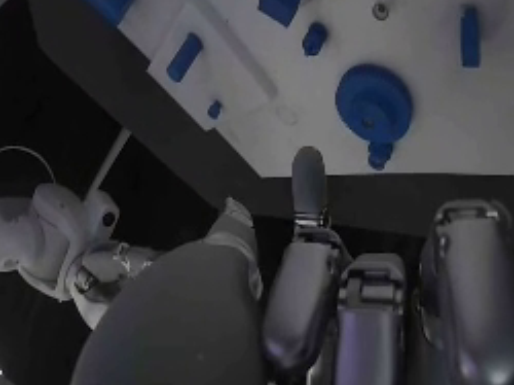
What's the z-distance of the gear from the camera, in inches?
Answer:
Roughly 7.4 in.
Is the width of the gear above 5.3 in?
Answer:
Nope.
